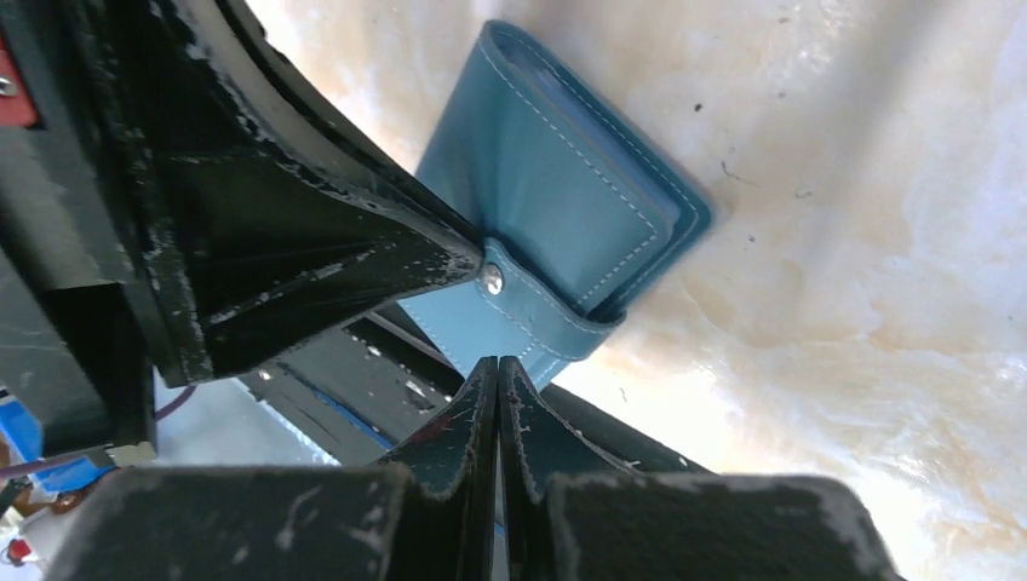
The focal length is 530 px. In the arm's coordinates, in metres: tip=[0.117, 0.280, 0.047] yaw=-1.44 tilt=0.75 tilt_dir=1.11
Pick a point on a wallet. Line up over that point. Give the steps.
Wallet: pixel (586, 212)
Going straight down, the gripper lands at: (537, 338)
Offset right in the image ≈ 0.014 m
Offset up in the image ≈ 0.044 m
Image right, in the arm's axes = (cos(yaw), sin(yaw)) = (cos(-1.44), sin(-1.44)) = (0.130, -0.991)
Image up, in the arm's axes = (-sin(yaw), cos(yaw)) = (0.991, 0.130)
Move = offset right · image right + offset up · image up = 0.014 · (0.130, -0.991) + 0.044 · (0.991, 0.130) = (0.045, -0.008) m
New position = tip + move = (0.117, 0.280) + (0.045, -0.008) = (0.162, 0.272) m
Length of the move = √(0.045² + (-0.008)²) = 0.046 m
Lined up before the move (within 0.02 m)? 0.046 ≥ 0.02, so no
